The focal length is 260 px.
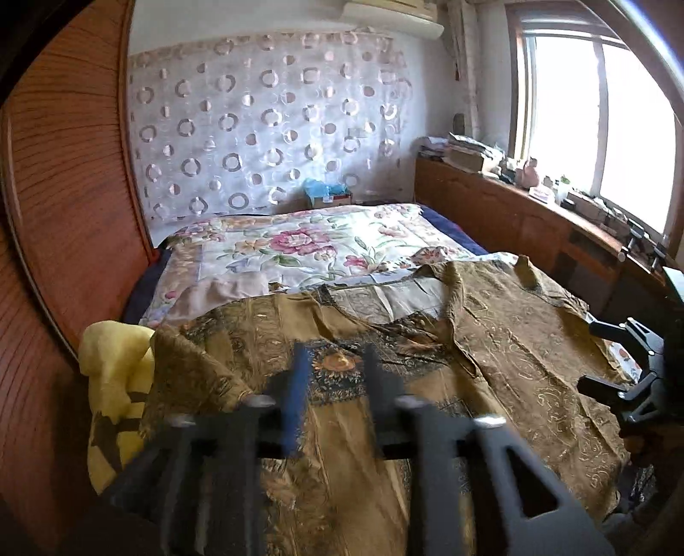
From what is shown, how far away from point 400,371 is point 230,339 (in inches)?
7.28

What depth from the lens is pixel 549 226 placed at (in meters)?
1.080

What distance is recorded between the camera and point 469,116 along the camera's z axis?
1.626m

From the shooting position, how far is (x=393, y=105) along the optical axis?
5.704 feet

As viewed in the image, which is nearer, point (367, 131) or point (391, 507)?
point (391, 507)

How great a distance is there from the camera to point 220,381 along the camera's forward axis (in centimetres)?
19.7

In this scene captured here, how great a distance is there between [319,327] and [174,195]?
192.9 centimetres

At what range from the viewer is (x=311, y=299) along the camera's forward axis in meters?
0.358

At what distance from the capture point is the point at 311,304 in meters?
0.351

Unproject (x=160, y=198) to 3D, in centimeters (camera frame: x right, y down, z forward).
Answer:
(-132.9, -67.6, 160.5)

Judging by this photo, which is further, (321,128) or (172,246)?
(321,128)

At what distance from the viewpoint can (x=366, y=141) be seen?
1.874m

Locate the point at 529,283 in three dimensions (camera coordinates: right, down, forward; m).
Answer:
(0.355, -0.006, 0.390)

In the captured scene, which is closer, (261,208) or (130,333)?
(130,333)

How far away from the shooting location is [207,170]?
1.634 m

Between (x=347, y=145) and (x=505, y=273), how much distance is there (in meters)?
1.819

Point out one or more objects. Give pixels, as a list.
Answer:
- yellow plush toy (111, 385)

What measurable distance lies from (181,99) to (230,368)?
198.2cm
